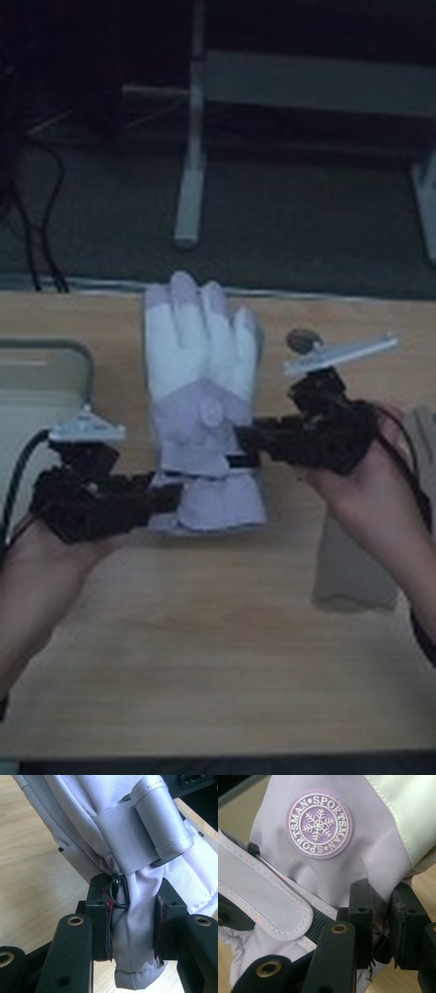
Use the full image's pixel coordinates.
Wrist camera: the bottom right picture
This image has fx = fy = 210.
Side to side, the width of the round badge at pixel (x=319, y=826) is about 2.8 cm.
